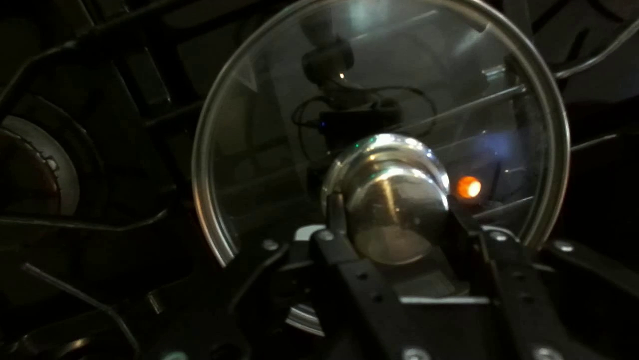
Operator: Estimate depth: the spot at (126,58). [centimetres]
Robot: 21.1 centimetres, roughly.
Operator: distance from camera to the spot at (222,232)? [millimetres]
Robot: Maybe 198 millimetres.
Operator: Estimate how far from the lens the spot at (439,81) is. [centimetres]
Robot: I'd say 18.7 centimetres.
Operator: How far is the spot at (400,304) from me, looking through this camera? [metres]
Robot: The spot at (400,304) sits about 0.087 metres away.
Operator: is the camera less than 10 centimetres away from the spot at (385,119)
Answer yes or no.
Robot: no
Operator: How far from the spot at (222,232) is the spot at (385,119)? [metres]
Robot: Around 0.106 metres, point to point.
